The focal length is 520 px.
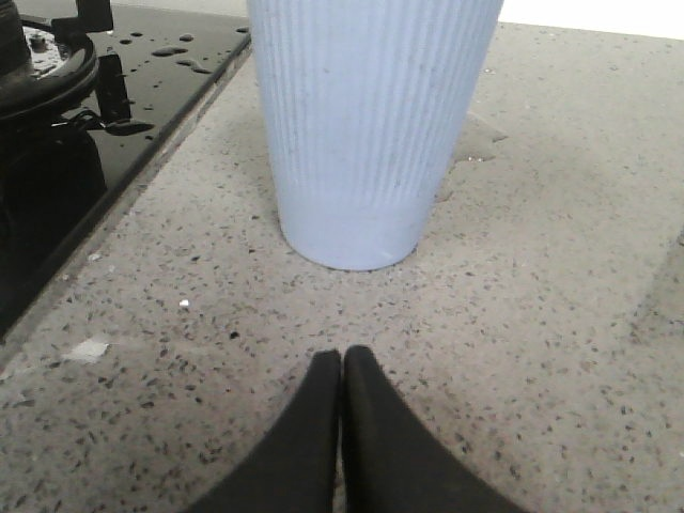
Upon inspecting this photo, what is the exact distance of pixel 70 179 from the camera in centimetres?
21.9

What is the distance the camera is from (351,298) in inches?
7.10

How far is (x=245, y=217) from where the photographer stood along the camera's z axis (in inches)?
8.38

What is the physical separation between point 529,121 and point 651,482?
226 millimetres

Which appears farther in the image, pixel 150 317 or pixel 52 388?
pixel 150 317

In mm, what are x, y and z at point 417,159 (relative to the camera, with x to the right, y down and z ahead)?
(22, -26, 160)

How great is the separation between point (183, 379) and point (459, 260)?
10.9 centimetres

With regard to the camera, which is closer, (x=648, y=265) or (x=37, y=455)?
(x=37, y=455)

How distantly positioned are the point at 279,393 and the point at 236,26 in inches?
13.20

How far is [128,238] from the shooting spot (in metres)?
0.196

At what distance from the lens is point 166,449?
13.2 centimetres

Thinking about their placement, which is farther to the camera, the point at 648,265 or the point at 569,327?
the point at 648,265

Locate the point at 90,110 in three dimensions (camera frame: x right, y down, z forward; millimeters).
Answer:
(-131, -69, 271)

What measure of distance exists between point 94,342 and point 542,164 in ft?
0.727

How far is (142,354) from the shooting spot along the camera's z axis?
0.155 metres

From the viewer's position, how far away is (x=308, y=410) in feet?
0.271

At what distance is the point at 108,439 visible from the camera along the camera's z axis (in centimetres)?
13.3
